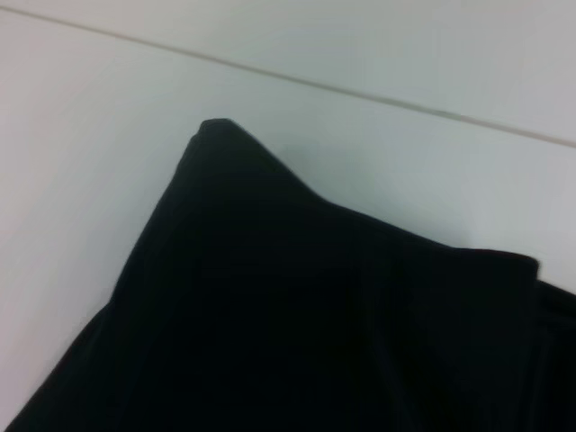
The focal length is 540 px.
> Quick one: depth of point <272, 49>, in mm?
365 mm.
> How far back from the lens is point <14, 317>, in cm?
29.4 cm.
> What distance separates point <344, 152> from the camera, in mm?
314 mm.
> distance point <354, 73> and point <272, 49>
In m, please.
0.061 m.
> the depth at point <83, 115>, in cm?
36.3 cm.
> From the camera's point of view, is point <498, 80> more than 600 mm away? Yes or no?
No.
